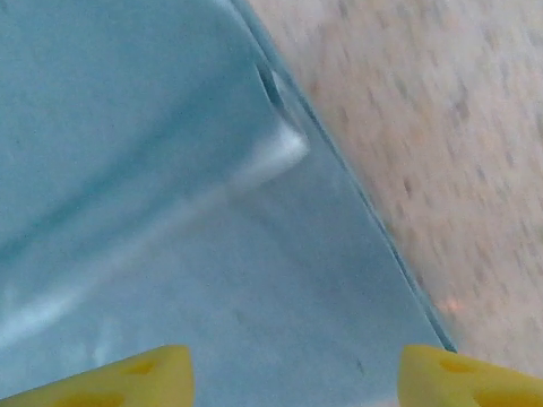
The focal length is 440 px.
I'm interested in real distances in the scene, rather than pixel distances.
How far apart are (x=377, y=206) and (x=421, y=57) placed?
47 millimetres

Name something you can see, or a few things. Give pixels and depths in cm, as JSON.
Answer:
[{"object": "table", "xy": [513, 96], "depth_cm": 12.2}]

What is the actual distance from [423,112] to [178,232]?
0.093m

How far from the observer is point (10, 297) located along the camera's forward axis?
19.2 centimetres

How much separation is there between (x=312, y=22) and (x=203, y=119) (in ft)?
0.150

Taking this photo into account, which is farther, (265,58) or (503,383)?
(265,58)

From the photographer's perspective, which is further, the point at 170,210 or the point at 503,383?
the point at 170,210

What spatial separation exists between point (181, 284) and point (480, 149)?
0.376ft

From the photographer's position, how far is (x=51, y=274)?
182 millimetres

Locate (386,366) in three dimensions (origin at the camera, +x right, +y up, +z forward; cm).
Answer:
(4.3, -6.1, 16.4)

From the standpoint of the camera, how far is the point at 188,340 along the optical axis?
0.180 metres

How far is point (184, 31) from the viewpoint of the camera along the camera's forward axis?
0.135 meters

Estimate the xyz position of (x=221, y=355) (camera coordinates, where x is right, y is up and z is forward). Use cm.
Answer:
(-2.0, -6.1, 17.9)

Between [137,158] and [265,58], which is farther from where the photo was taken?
[137,158]

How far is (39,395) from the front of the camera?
70mm

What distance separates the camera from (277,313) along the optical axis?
0.544ft

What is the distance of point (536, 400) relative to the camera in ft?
0.219

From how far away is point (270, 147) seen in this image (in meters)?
0.143
